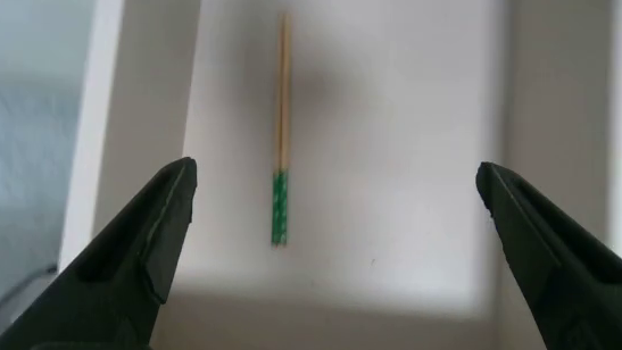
<question>What's the difference between how far pixel (9,218) is and how far pixel (590,122) is from the camera?</question>
<answer>493 mm</answer>
<question>Checking: how far is pixel (388,7) from my camera right now?</question>
<answer>369 mm</answer>
<question>At what distance from the camera does pixel (343,149) appear?</question>
<answer>361 mm</answer>
<question>Calculate the distance from pixel (74,244) to pixel (388,7).</question>
<answer>339 mm</answer>
